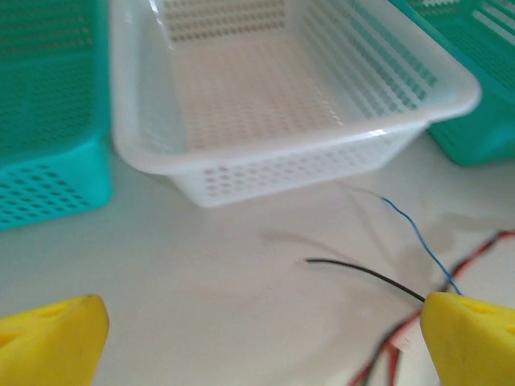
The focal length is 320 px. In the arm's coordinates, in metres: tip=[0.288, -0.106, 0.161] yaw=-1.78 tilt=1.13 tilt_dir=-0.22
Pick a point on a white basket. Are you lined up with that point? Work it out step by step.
White basket: at (245, 98)
Spot straight below the gripper: (258, 385)
Gap right in the image ≈ -0.015 m
Gap up in the image ≈ 0.294 m
Image right, in the arm's axes = (cos(yaw), sin(yaw)) = (cos(-1.78), sin(-1.78)) = (-0.208, -0.978)
Image up, in the arm's axes = (-sin(yaw), cos(yaw)) = (0.978, -0.208)
Move = gap right · image right + gap up · image up = -0.015 · (-0.208, -0.978) + 0.294 · (0.978, -0.208) = (0.291, -0.046) m
Target = tip + move = (0.288, -0.106) + (0.291, -0.046) = (0.579, -0.152) m
Distance to move = √(0.291² + (-0.046)²) = 0.295 m
Lined up (within 0.02 m)? 0.295 ≥ 0.02, so no
